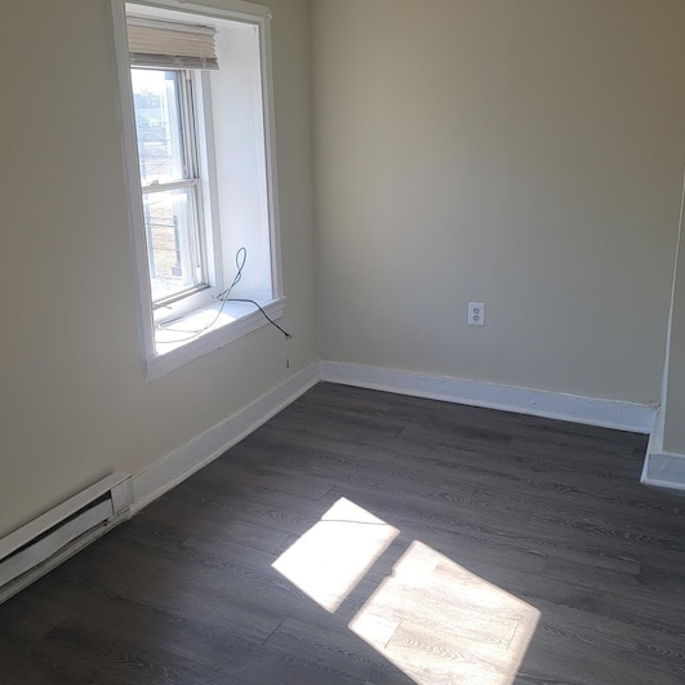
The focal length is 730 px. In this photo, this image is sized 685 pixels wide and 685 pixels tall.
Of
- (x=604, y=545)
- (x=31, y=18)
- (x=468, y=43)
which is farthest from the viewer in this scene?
(x=468, y=43)

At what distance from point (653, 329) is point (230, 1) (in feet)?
7.59

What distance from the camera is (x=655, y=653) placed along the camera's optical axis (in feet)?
6.80

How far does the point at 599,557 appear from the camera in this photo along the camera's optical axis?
2.50 m

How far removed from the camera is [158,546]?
258 cm

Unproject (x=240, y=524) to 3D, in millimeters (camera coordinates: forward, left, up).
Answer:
(2716, 378, -673)

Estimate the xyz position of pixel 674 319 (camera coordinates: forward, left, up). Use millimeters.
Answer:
(2798, -1255, 88)

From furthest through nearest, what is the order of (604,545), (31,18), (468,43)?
(468,43), (604,545), (31,18)

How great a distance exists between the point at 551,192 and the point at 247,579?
2146 mm

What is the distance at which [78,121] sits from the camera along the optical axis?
2.34 metres

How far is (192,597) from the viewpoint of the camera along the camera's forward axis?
2314 mm

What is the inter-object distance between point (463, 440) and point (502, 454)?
0.68ft

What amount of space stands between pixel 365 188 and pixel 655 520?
203 centimetres

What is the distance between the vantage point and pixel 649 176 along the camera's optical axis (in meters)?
3.16

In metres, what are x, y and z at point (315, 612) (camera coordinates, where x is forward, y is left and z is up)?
(2.25, 0.08, -0.82)

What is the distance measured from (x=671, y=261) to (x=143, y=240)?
2.24 metres

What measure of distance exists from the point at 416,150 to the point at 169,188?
3.95 ft

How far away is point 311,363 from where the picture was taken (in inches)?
160

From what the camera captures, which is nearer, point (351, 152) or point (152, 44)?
point (152, 44)

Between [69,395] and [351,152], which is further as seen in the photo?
[351,152]

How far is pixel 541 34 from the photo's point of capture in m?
3.18

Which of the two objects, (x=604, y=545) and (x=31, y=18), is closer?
(x=31, y=18)

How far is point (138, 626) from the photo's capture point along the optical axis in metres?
2.19
